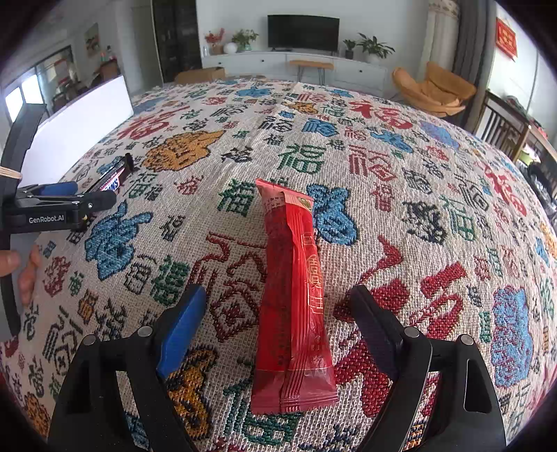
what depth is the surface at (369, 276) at 123 mm
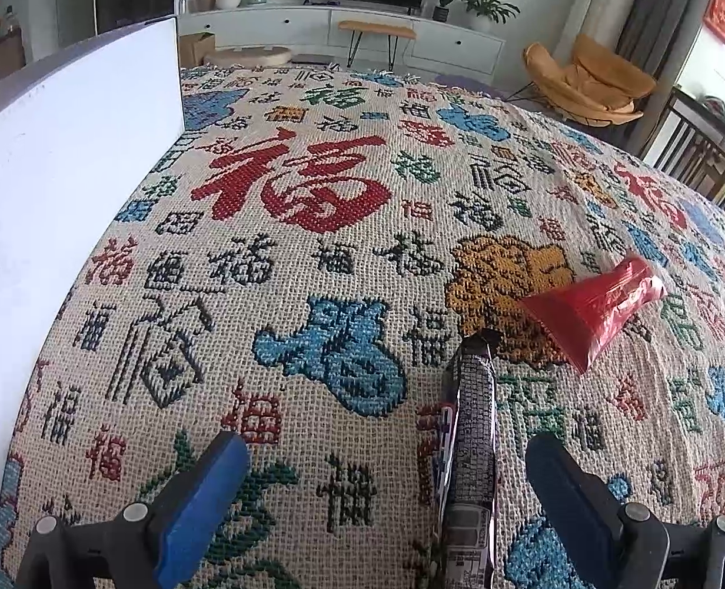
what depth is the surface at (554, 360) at 151 mm
